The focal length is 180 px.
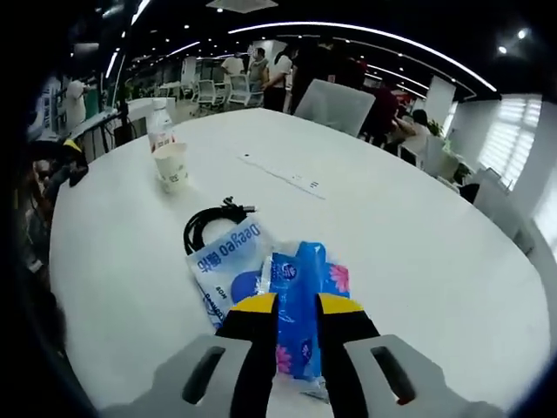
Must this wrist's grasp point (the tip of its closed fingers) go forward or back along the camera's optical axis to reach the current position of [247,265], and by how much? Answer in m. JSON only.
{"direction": "forward", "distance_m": 0.088}

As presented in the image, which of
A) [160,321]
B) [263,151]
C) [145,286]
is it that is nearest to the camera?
[160,321]

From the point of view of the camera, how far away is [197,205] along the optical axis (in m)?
0.306

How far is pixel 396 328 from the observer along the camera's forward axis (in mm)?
189

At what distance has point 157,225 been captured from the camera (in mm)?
253

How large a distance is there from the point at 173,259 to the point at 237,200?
6.27 inches

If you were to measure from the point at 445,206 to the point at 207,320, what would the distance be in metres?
0.758

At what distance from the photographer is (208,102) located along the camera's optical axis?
3.036 meters

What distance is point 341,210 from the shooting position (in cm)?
36.7

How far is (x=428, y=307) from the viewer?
21.4 centimetres

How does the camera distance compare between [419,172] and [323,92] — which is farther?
[323,92]

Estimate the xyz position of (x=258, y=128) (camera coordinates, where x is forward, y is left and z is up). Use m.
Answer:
(0.697, 0.143, 0.347)

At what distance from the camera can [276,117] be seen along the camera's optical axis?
899 mm

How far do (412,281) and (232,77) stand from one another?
3.575 metres

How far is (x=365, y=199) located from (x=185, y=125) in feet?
2.549

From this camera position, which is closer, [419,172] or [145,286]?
[145,286]

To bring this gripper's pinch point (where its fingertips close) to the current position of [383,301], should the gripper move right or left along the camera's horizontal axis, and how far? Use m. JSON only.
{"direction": "right", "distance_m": 0.118}

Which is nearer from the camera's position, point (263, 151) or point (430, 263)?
point (430, 263)

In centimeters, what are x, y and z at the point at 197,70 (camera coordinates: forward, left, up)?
(348.5, 266.8, 395.6)

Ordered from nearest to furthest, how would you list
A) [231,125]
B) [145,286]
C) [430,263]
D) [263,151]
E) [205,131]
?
1. [145,286]
2. [430,263]
3. [263,151]
4. [205,131]
5. [231,125]

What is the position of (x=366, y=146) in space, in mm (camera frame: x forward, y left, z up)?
(797, -350, 316)

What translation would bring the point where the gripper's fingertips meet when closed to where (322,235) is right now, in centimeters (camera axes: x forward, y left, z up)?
(17.7, -3.7, 1.7)

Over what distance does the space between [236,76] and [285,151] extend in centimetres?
306.5

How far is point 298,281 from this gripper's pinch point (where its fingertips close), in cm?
6.9

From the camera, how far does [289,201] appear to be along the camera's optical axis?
1.176ft

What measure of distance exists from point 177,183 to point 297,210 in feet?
0.782

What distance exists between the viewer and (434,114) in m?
3.362
